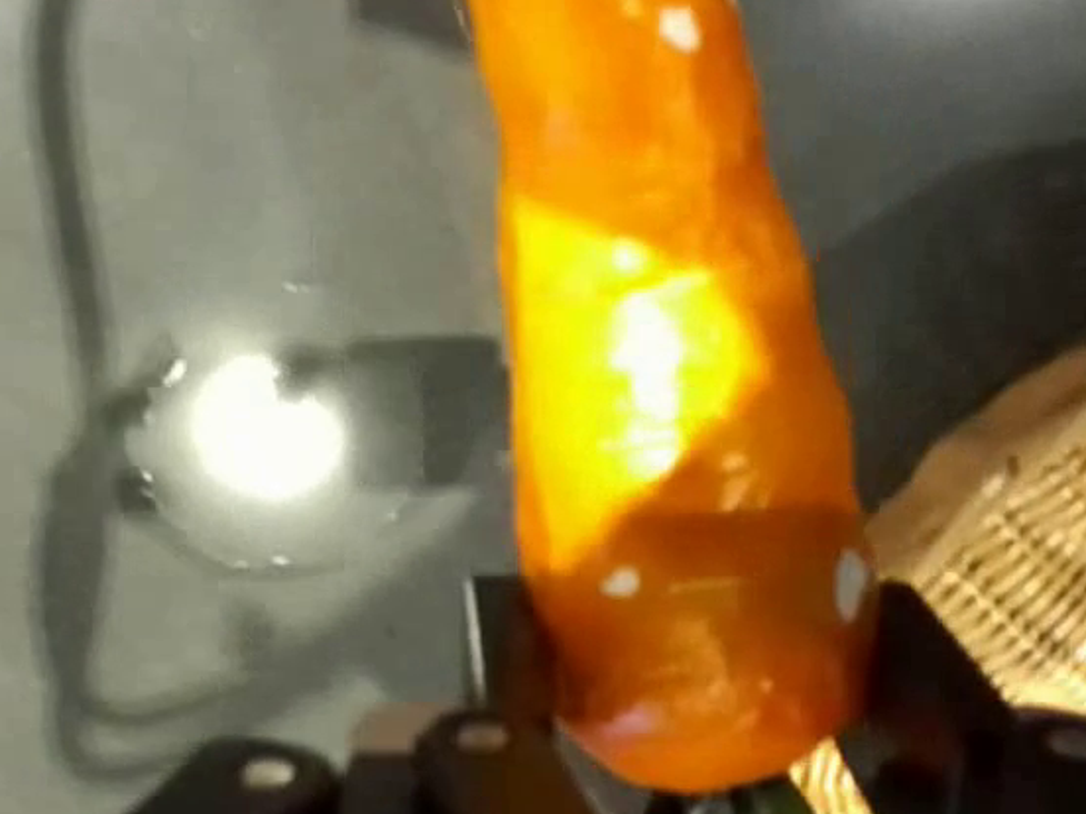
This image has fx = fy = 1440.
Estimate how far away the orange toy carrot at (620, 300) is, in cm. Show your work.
Actual span ≈ 3.2 cm
Opposite edges: (504, 316), (808, 276)
Span in the image = √((808 − 504)² + (316 − 276)²) = 307 px
Distance = focal length × actual span / span in the image = 1440 × 3.2 / 307 = 15.0 cm
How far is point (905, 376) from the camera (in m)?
0.29
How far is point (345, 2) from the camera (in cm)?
24.2
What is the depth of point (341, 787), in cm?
12.6
